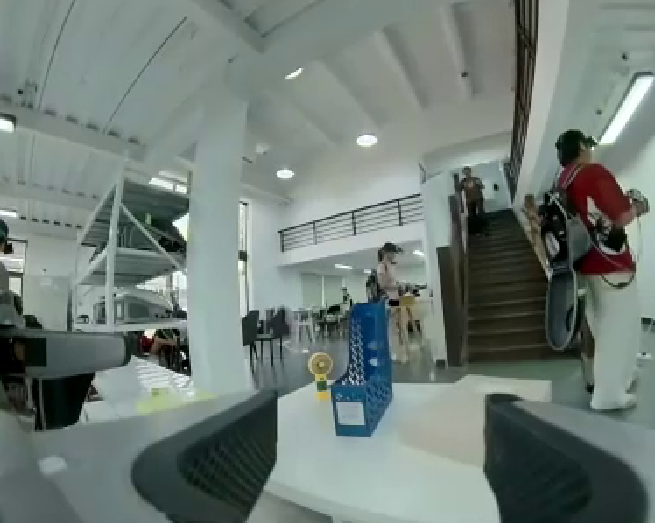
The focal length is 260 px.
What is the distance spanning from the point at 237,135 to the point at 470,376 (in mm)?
2024

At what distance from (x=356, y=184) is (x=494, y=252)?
5240mm

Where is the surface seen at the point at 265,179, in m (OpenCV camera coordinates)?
(-2.287, -2.946, 9.411)

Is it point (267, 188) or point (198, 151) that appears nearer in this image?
point (198, 151)

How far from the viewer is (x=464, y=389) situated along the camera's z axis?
566 mm

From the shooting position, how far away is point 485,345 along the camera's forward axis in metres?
2.52

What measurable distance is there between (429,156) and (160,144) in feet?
23.68

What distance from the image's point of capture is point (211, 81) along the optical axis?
1878 mm

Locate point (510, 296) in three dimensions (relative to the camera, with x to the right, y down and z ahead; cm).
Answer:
(246.1, 48.4, 302.7)

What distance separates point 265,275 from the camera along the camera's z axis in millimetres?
9205

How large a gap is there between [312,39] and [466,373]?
298.5cm

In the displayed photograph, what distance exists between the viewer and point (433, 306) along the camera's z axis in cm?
262.7

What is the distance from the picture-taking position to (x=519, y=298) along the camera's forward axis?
114.64 inches

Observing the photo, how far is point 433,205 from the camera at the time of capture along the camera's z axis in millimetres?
2885

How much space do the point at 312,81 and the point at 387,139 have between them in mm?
3035

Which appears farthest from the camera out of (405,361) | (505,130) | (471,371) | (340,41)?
(505,130)

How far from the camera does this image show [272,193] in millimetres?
9469

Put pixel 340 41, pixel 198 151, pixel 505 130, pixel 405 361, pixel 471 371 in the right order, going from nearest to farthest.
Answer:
pixel 340 41, pixel 198 151, pixel 471 371, pixel 405 361, pixel 505 130

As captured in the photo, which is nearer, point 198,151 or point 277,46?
point 277,46

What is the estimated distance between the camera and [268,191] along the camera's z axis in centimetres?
935.9

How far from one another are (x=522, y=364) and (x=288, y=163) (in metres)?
9.20

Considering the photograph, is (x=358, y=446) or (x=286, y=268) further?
(x=286, y=268)

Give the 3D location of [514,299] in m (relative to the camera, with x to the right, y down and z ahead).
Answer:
(2.443, 0.519, 2.927)
